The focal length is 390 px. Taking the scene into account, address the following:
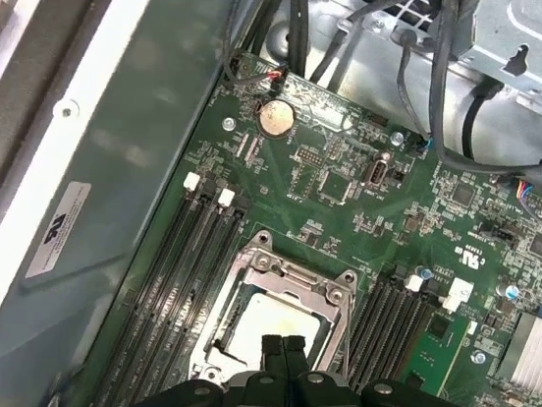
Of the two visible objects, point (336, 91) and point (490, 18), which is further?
point (336, 91)

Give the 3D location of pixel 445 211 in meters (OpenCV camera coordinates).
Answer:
(0.105, 0.005, 0.238)

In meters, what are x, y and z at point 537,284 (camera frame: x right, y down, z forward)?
(0.164, 0.050, 0.242)

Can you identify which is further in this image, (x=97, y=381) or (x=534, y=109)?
(x=534, y=109)

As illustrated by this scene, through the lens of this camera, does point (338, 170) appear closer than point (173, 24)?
No

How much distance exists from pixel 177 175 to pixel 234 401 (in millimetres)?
146

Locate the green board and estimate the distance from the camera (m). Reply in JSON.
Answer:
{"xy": [360, 209], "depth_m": 0.233}

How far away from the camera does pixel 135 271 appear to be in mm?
221

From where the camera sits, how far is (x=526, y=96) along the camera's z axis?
0.259m

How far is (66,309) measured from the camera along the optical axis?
15.2cm

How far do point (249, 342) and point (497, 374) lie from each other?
15.3cm

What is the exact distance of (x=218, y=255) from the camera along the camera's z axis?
22.3cm

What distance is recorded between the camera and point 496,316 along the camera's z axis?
23.9 centimetres

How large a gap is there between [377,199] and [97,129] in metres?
0.170

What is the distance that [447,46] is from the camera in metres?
0.169

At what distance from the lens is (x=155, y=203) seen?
0.711ft

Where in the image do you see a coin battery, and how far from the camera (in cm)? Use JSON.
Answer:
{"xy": [277, 116], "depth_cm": 22.4}

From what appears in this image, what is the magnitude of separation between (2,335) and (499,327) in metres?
0.255

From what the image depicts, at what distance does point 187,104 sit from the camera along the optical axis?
194 mm
